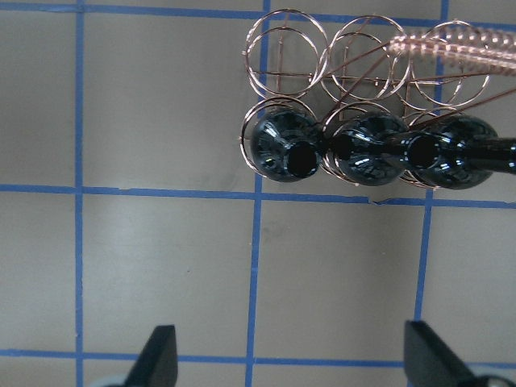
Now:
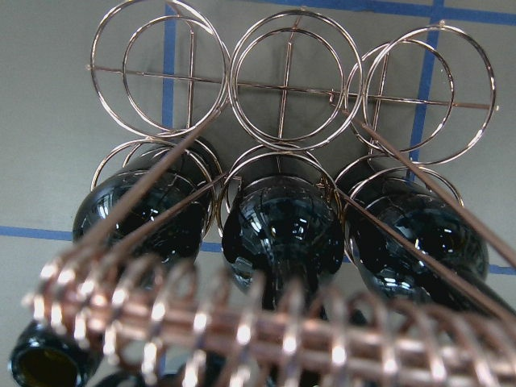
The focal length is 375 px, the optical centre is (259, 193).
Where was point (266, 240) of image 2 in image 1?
[370, 138]
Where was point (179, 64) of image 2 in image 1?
[270, 65]
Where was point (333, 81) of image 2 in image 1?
[377, 72]
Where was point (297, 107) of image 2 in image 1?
[354, 90]
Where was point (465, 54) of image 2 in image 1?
hidden
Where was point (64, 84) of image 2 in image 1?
[190, 82]
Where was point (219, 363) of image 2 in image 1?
on the gripper
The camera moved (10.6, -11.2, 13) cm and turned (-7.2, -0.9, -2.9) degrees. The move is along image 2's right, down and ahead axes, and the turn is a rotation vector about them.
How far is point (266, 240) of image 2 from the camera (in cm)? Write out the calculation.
Match in image 1: (370, 138)
Lens distortion: small
Corrected for the turn = (370, 138) rotated by (7.2, 0.9, 2.9) degrees = (383, 94)
Parallax in y = 94 - 240 = -146 px
Pixels from centre = 94 - 193 = -99 px
Depth = (focal length · move down - pixels from centre · move ahead) / parallax = (375 · (-11.2) - (-99) · 13) / (-146) = (-4200 - (-1287)) / (-146) = -2913 / (-146) = 20.0 cm
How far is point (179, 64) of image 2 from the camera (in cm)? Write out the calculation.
Match in image 1: (270, 65)
Lens distortion: small
Corrected for the turn = (270, 65) rotated by (7.2, 0.9, 2.9) degrees = (285, 11)
Parallax in x = 285 - 179 = 106 px
Pixels from centre = 285 - 259 = 26 px
Depth = (focal length · move right - pixels from centre · move ahead) / parallax = (375 · 10.6 - 26 · 13) / 106 = (3975 - 338) / 106 = 3637 / 106 = 34.3 cm
